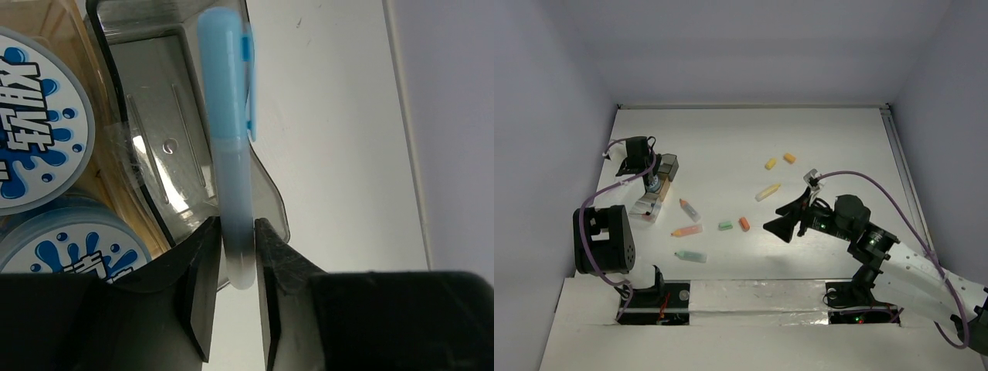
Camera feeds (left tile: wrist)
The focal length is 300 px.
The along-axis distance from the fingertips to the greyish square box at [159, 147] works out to seven centimetres.
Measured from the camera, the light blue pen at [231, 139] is eleven centimetres away.
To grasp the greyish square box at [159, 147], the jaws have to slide left.
